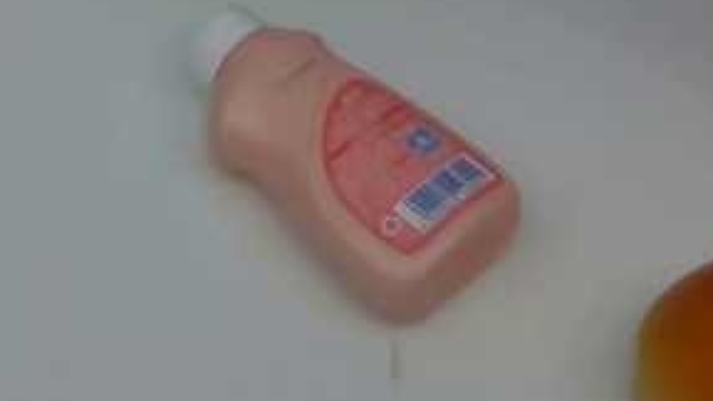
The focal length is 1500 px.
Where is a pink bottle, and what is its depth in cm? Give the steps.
Location: (377, 181)
Endpoints: (285, 210), (399, 94)
Span in the image = sqrt((399 - 285)^2 + (210 - 94)^2) = 163 px
True span: about 4.7 cm
Distance from the camera = focal length * true span / span in the image = 1500 * 4.7 / 163 = 43.3 cm
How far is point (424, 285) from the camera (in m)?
0.404
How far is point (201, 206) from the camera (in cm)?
44.7
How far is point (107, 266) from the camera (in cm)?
43.5
